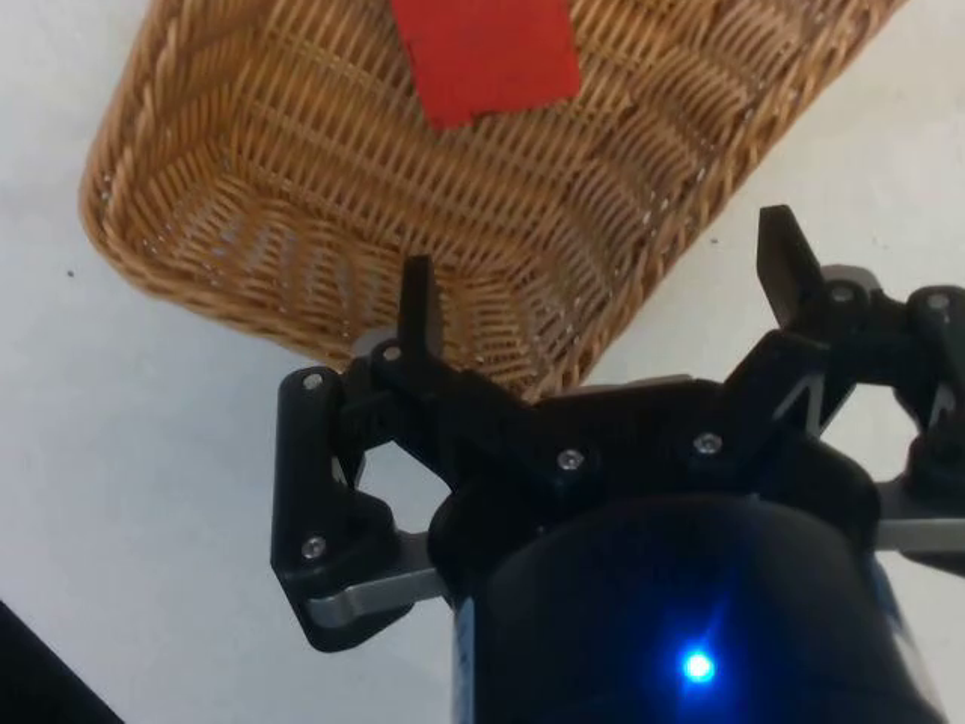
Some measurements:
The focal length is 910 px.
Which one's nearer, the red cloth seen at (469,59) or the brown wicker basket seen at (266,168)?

red cloth

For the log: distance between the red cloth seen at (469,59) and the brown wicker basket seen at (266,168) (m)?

0.114

